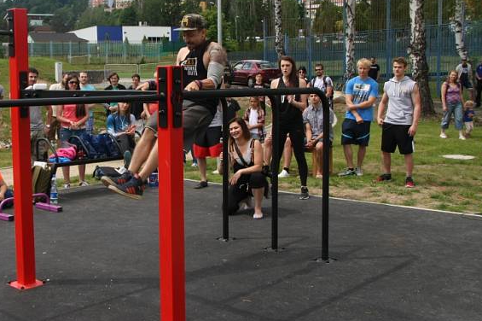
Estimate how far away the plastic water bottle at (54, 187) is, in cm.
642.2
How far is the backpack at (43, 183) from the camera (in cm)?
654.3
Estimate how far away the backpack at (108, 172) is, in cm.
387.7
